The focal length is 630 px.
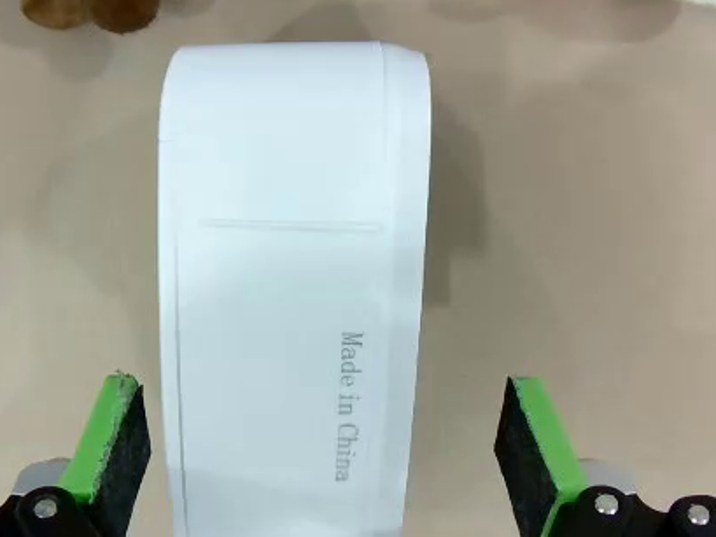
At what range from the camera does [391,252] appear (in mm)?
108

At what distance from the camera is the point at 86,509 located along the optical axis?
0.096 m

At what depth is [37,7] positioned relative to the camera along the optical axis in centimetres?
13.9

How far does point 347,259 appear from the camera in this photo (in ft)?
0.354

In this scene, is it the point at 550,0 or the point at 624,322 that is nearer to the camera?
the point at 550,0

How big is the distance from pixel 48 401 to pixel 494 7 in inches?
7.19

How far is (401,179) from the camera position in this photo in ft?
0.349

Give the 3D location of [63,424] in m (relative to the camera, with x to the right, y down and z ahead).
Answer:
(-0.094, 0.052, 0.187)

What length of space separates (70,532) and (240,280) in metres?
0.051

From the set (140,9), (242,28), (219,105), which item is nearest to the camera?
(219,105)

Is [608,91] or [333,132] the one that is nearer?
[333,132]

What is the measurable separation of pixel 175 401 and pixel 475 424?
110mm

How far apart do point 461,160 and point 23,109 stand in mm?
129

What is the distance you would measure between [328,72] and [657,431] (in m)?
0.172

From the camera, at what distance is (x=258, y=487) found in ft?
0.385

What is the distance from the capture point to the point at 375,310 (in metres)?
0.110

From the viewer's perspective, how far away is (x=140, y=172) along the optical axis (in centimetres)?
17.1

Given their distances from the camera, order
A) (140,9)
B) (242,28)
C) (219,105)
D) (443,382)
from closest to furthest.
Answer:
(219,105), (140,9), (242,28), (443,382)

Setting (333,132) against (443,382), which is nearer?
(333,132)

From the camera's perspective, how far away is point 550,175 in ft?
0.585

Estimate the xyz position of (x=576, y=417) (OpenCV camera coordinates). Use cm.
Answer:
(7.2, 4.9, 19.6)

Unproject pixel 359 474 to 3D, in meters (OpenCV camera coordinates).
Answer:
(0.001, 0.040, 0.117)
